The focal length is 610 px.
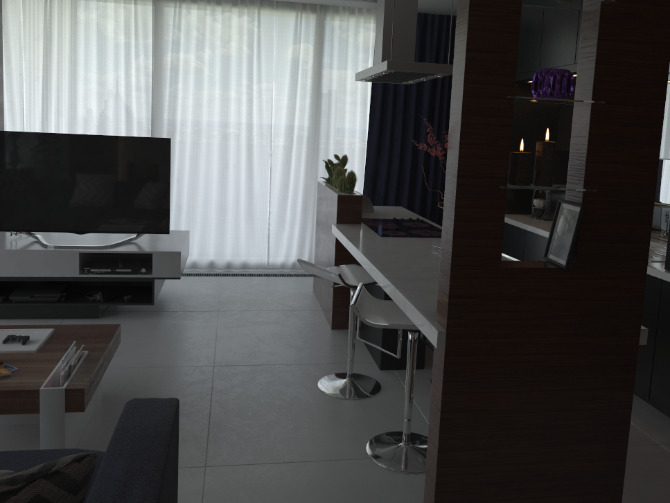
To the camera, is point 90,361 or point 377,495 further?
point 90,361

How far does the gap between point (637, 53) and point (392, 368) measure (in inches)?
90.6

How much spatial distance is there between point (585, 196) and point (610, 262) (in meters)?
0.26

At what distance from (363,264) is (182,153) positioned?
3066 mm

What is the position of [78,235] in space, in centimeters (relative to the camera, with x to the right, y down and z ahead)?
(-197, -12, 473)

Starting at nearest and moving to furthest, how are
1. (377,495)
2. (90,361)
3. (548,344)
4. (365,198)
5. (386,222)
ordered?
(548,344)
(377,495)
(90,361)
(386,222)
(365,198)

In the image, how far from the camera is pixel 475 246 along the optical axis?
2027 mm

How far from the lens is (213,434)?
2.88m

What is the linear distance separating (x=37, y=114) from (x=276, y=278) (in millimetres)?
2610

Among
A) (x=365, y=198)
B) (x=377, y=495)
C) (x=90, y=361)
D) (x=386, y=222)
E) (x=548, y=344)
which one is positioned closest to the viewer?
(x=548, y=344)

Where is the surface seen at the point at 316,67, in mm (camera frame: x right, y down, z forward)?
(-171, -1739, 5678)

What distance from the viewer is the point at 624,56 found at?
198 centimetres

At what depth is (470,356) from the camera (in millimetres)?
2105

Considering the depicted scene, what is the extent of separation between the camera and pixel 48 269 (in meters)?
4.22

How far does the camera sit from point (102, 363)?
285 centimetres

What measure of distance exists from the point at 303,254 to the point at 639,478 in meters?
3.84

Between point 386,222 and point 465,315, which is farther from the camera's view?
point 386,222

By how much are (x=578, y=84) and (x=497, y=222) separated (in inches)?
22.3

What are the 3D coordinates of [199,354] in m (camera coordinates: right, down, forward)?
(-0.83, 0.63, 3.83)

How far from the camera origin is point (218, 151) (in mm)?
5749

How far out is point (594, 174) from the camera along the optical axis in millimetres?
2045

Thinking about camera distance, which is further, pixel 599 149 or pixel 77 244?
pixel 77 244

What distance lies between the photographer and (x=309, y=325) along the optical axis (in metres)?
4.47
